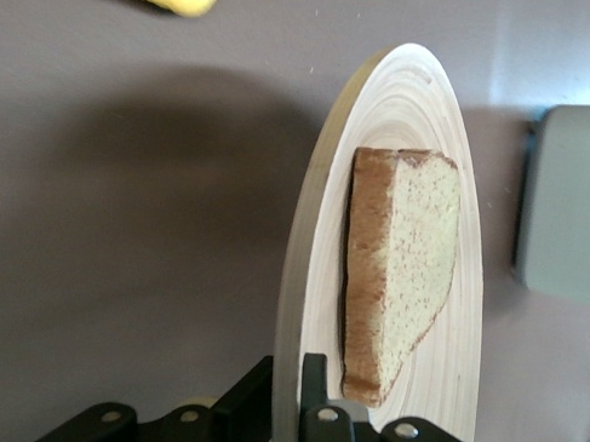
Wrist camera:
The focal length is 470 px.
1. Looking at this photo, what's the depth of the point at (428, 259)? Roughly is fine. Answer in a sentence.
I'd estimate 9 in.
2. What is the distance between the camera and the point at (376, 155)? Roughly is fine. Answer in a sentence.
That's 8 in.
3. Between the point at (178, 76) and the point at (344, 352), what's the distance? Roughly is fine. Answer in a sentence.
I get 6 in.
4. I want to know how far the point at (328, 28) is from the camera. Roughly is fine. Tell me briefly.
Depth: 12 in.
